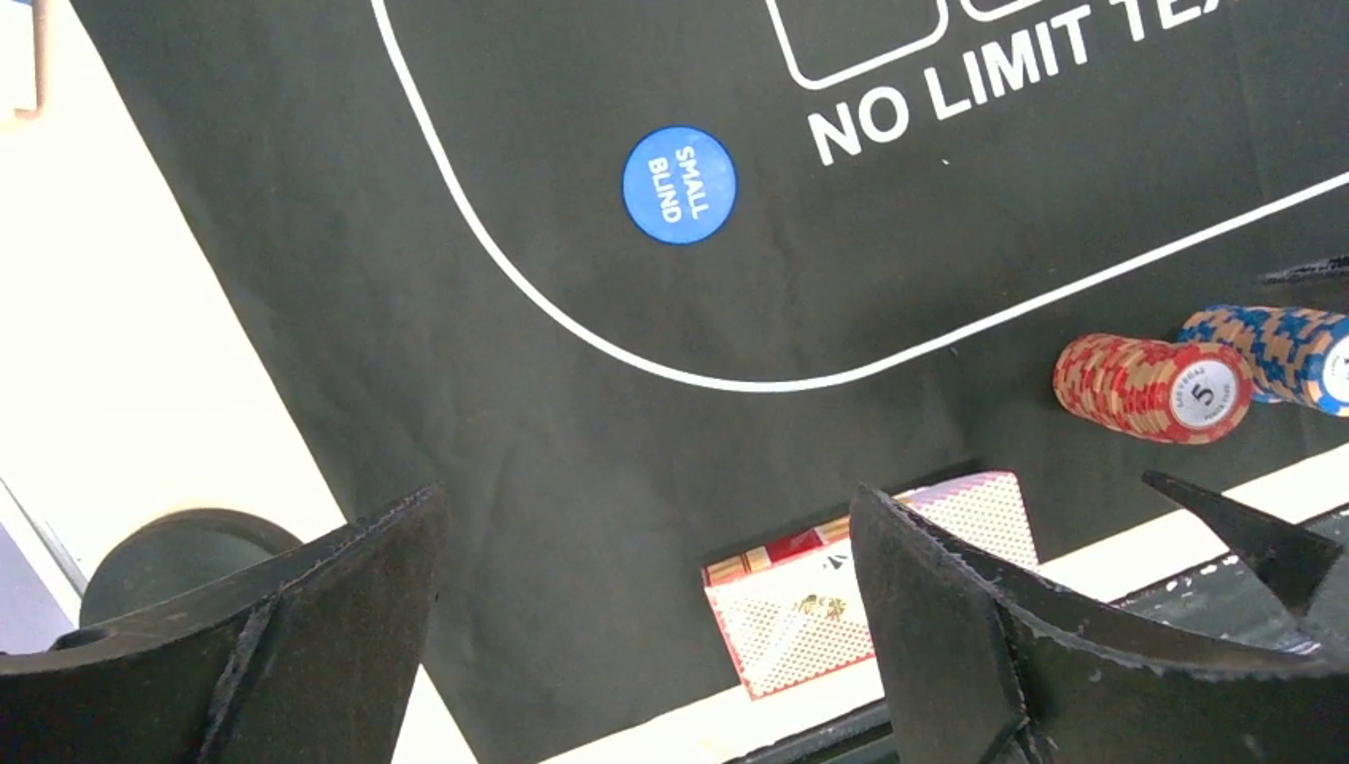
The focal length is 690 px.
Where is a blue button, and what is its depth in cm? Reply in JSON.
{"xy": [681, 171], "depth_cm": 29.2}
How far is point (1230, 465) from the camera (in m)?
0.34
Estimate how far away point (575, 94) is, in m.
0.28
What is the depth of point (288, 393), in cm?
30.2
